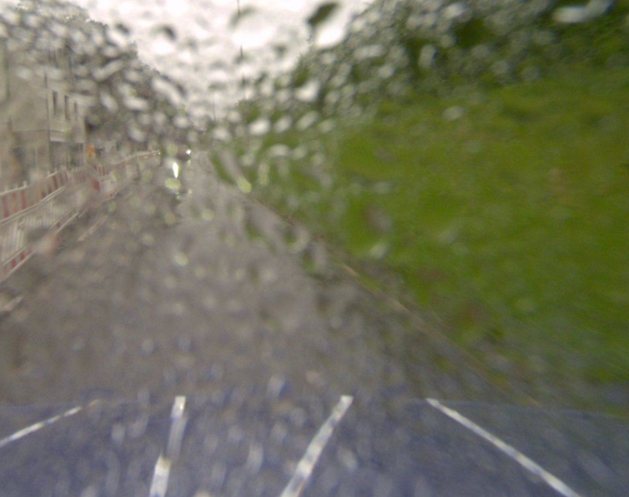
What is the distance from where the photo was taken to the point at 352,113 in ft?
58.0

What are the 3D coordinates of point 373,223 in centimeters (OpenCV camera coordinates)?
(77, -39, 783)

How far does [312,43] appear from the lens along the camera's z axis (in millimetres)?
21106

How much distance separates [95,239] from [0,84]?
10971 millimetres

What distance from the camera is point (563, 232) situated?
198 inches

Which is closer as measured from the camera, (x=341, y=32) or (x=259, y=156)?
(x=341, y=32)

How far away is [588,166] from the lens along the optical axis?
5.60m

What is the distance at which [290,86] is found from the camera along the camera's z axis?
26697 mm

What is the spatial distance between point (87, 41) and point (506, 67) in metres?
36.7

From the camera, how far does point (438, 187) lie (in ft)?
24.5

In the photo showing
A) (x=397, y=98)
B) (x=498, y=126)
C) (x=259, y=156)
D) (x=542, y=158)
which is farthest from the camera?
(x=259, y=156)

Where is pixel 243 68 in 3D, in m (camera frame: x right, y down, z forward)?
(-3.12, -7.98, 21.22)

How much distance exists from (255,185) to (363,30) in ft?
19.4

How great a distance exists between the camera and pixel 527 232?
17.6 feet

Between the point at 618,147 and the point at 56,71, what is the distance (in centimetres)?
2333

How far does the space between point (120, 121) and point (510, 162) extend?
43.2m

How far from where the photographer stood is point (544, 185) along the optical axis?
6.04 m

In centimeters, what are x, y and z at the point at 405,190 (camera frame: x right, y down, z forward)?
(129, -93, 821)

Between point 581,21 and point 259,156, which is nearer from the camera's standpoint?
point 581,21

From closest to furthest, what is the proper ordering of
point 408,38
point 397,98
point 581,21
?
point 581,21
point 408,38
point 397,98

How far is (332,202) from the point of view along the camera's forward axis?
9667 mm

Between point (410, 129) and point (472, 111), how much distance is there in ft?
5.03
